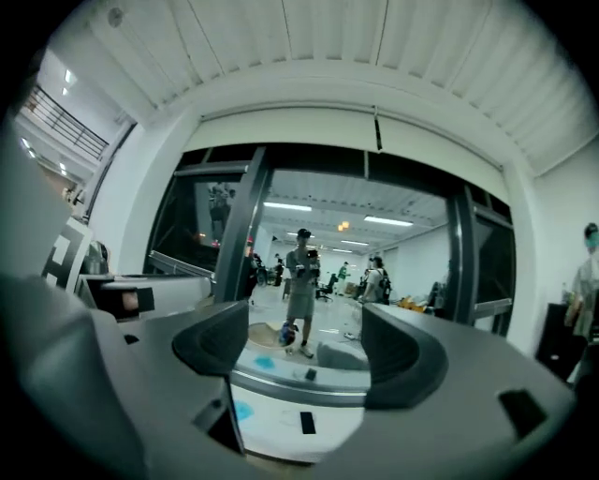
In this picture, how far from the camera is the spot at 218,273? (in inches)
I'd say 28.7 inches.
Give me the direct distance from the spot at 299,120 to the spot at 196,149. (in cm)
Best guess: 92.4 centimeters.
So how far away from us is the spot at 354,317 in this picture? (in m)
Around 3.561 meters.
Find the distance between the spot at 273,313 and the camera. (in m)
I'd estimate 3.051 meters.
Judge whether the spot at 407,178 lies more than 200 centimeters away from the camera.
No
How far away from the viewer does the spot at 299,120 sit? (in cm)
Around 88.8 centimeters.
